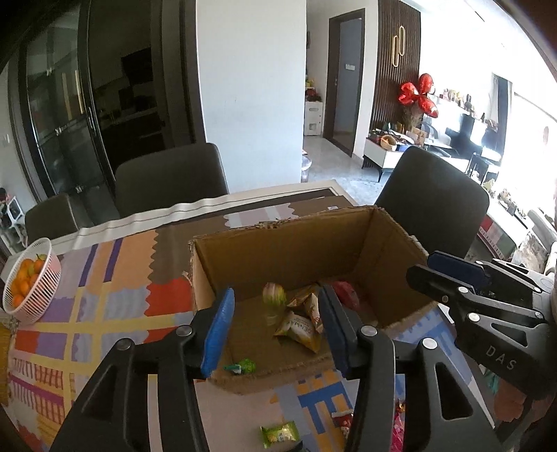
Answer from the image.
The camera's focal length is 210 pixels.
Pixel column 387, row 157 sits 1.88 metres from the camera.
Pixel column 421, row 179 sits 0.58 metres from the camera.
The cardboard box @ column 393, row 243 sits 0.24 metres from the camera.
